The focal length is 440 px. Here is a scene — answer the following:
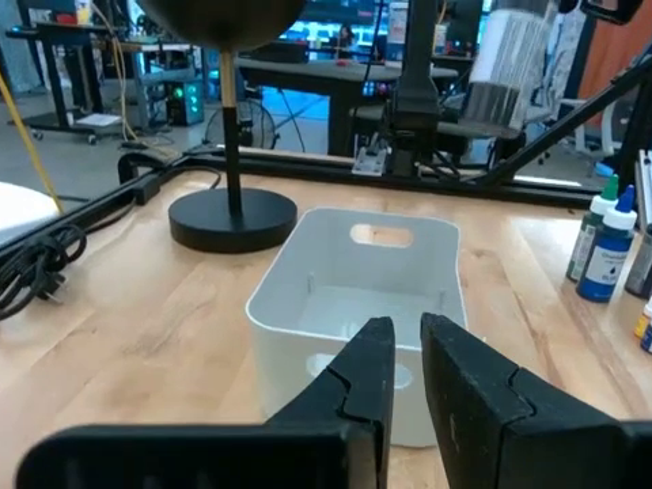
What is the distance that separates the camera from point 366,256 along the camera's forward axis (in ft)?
1.36

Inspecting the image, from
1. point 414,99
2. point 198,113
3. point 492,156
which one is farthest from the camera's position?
point 198,113

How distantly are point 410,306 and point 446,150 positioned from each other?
0.66 meters

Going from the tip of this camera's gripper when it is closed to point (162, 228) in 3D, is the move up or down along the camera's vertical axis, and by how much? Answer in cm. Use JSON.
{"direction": "up", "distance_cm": 3.9}

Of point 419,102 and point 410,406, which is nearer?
point 410,406

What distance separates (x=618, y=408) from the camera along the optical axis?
29.8 cm

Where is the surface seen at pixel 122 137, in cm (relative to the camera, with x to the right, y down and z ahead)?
(-184.9, -97.7, 419.2)

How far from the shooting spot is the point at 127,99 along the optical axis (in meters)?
4.38

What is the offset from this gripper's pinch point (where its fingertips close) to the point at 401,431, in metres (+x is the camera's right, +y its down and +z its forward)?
(0.025, 0.090, 0.146)

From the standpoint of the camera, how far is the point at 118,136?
4197 millimetres

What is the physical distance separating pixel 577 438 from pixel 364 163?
2.505 ft

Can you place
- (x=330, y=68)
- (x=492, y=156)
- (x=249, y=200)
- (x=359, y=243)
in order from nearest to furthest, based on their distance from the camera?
(x=359, y=243) < (x=249, y=200) < (x=492, y=156) < (x=330, y=68)

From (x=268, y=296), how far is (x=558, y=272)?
14.20 inches

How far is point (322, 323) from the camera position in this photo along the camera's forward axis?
0.38 meters

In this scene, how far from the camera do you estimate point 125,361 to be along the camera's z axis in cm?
33.5

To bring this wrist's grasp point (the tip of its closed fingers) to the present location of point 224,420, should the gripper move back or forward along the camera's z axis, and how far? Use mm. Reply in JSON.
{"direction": "forward", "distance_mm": 179}

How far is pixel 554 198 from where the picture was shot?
697 millimetres

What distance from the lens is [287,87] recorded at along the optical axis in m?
1.21

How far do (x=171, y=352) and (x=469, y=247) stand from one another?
14.14 inches

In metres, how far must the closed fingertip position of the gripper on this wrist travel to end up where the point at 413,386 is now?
0.14

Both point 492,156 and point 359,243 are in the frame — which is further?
point 492,156

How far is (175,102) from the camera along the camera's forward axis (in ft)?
15.67

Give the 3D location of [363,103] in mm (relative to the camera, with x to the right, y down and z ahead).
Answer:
(93, -345, 1077)

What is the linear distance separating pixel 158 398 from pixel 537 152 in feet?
2.13

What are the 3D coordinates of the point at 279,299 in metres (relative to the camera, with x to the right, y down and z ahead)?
(-0.033, 0.040, 0.325)

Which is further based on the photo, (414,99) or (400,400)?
(414,99)

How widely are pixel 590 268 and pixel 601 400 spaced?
0.16 metres
